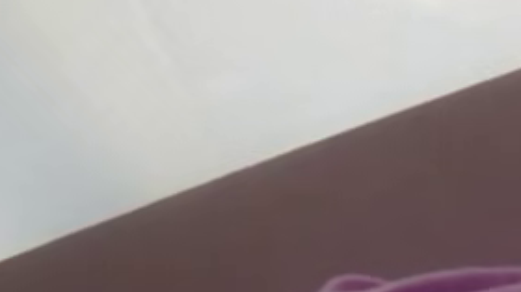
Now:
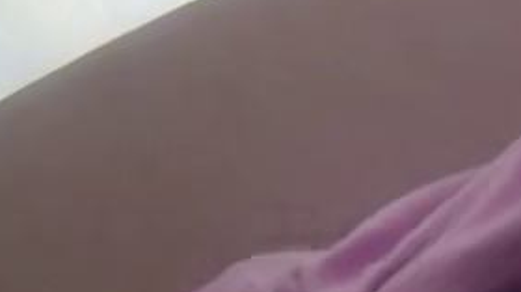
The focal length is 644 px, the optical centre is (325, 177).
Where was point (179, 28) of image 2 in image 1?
[300, 189]
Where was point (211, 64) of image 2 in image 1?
[354, 262]
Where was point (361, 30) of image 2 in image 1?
out of view
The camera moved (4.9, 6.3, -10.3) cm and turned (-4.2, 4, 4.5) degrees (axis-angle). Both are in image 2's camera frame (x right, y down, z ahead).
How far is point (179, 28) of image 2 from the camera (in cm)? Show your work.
Same point in image 1: (300, 189)
Lens distortion: too large to triangulate
Depth: about 30.2 cm
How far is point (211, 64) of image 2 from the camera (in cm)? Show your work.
Same point in image 1: (354, 262)
Lens distortion: small
With the camera's turn undone = (354, 262) rotated by (4.2, -4, -4.5) degrees = (314, 214)
Disparity in y = 214 - 64 = 150 px
Pixels from centre = 214 - 177 = 37 px
Depth = (focal length * move down - pixels from centre * move ahead) / disparity = (644 * 6.3 - 37 * (-10.3)) / 150 = (4057.2 - (-381.1)) / 150 = 4438.3 / 150 = 29.6 cm
